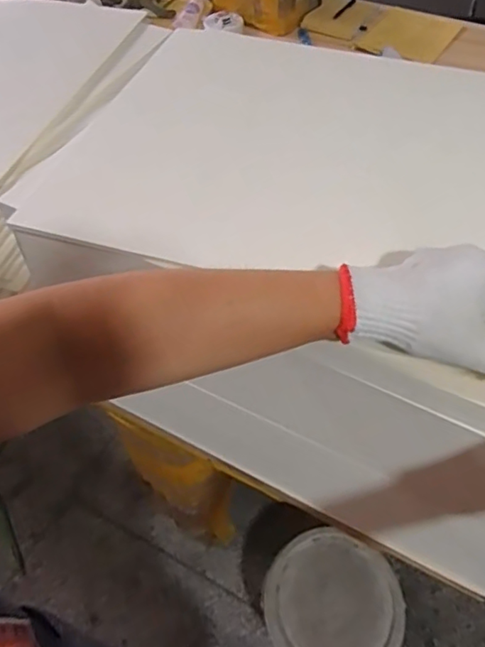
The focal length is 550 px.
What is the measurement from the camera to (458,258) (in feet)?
1.150

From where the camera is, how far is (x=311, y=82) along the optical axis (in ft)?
2.070

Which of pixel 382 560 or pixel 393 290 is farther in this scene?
pixel 382 560

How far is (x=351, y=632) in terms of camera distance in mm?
1082

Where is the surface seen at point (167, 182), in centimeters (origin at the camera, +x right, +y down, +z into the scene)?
(-10.0, -19.8, 71.6)

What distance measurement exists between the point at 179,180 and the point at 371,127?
25.9 centimetres

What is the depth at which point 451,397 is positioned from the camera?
1.278 feet

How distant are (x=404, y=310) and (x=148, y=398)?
0.348 meters

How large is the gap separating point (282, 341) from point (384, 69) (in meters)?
0.409

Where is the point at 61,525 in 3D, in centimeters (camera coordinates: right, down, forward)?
(-42.9, 45.0, 144.3)

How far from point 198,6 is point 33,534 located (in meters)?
1.322

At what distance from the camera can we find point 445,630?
1.285m

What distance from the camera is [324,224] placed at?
65.7cm

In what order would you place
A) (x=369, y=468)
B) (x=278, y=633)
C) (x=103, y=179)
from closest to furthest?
1. (x=369, y=468)
2. (x=103, y=179)
3. (x=278, y=633)

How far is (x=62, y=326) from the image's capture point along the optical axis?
1.086 feet

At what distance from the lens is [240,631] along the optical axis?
1.312 meters

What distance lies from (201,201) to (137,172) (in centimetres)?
9.7

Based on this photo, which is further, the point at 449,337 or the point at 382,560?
the point at 382,560

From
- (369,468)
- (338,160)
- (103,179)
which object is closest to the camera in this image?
(369,468)

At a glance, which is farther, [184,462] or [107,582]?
[107,582]

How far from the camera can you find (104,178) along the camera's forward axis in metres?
0.721

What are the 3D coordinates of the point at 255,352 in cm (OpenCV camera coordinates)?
(0.9, 1.3, 37.5)

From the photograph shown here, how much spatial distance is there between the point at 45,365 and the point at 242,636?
1158mm
